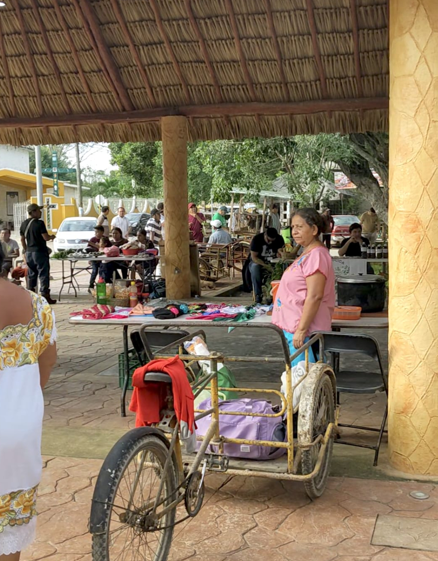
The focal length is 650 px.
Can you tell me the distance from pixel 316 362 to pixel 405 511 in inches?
50.0

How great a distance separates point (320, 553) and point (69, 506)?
1502 millimetres

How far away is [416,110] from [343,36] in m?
4.86

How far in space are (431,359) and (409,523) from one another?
98 cm

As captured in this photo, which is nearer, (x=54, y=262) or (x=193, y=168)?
(x=54, y=262)

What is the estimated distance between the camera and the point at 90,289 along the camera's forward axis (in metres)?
12.6

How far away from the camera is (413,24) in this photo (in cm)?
384

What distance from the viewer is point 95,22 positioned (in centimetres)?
861

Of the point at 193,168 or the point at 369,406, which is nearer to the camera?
the point at 369,406

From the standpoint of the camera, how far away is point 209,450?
3.74 metres

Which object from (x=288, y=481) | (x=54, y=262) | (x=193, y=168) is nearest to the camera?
(x=288, y=481)

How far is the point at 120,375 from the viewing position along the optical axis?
6.09 m

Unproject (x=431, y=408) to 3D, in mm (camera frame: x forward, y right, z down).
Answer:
(3989, 1306, 787)

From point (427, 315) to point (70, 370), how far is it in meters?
4.48

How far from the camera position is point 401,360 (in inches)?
162

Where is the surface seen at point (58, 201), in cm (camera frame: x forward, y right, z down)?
(4221, -1041, -511)

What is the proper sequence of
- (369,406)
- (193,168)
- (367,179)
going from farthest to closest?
(193,168) > (367,179) > (369,406)

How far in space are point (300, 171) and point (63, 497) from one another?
18071mm

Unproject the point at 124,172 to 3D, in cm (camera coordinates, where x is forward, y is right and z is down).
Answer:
(3504, -512, -583)

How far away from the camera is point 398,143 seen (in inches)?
158

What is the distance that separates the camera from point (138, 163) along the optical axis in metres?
34.2

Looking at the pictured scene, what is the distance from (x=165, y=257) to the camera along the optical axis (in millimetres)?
9629

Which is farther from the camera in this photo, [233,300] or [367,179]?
[367,179]
